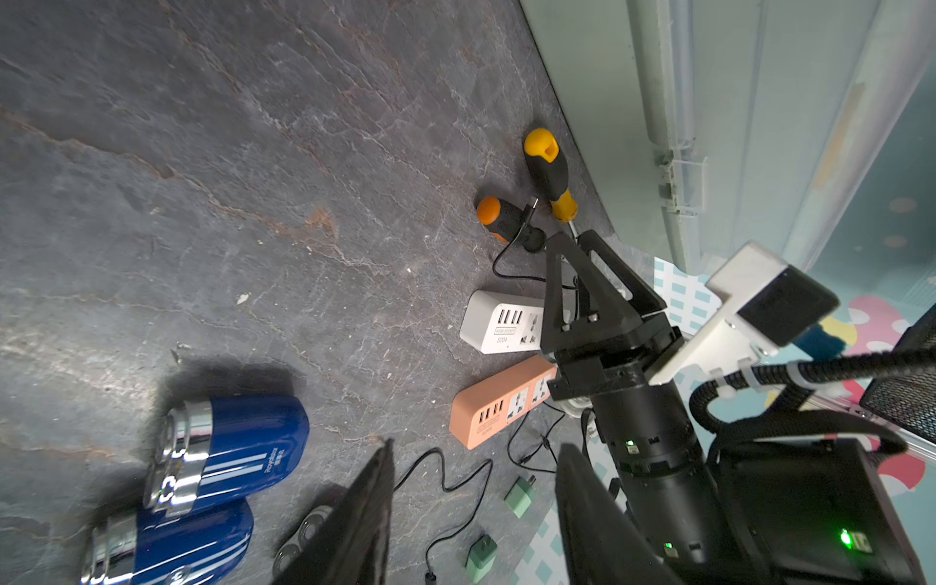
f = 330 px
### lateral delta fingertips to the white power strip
29 mm right.

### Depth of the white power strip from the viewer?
The depth is 311 mm.

